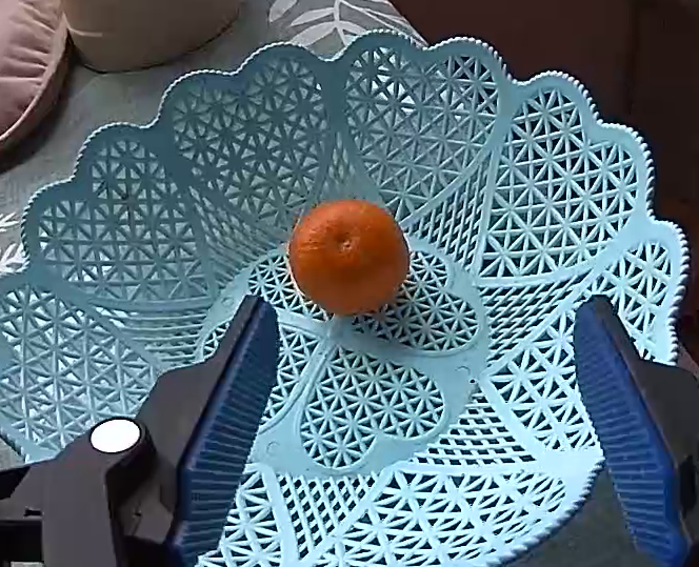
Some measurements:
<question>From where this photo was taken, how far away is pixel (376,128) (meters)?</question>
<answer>roughly 0.256 m</answer>
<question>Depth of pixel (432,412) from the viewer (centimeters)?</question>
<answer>roughly 20.1 cm</answer>
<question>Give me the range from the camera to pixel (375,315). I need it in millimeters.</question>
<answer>roughly 227 mm</answer>
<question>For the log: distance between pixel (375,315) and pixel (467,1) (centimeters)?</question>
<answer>roughly 62.2 cm</answer>
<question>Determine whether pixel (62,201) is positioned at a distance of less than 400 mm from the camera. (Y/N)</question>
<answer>Y</answer>
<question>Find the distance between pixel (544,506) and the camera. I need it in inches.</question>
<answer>roughly 5.3 in</answer>
